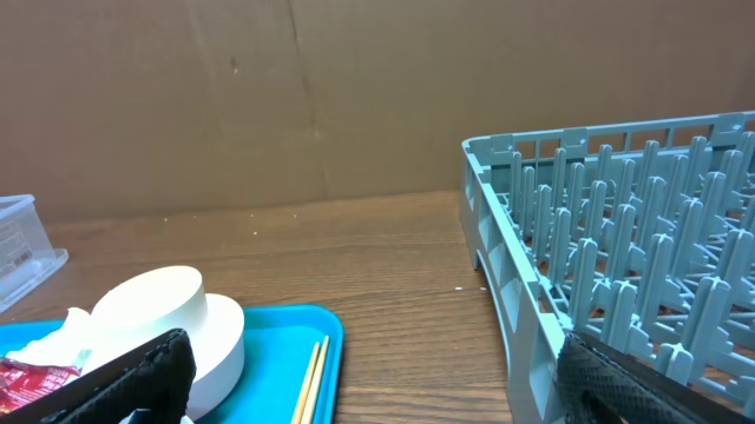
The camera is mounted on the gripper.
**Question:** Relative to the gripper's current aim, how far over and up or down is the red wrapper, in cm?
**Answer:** 29cm to the left, 19cm down.

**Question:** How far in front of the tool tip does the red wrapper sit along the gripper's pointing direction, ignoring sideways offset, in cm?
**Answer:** ~15cm.

